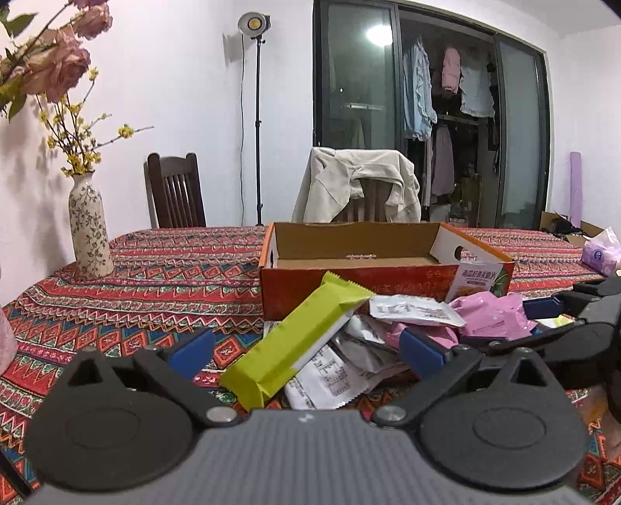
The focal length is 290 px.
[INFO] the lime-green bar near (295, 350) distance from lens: 221 millimeters
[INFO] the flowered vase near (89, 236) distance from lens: 403 millimeters
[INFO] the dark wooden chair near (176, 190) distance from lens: 1016 millimeters
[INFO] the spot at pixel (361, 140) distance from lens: 2093 millimeters
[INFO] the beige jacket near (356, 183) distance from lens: 1286 millimeters
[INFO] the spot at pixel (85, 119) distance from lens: 479 millimeters
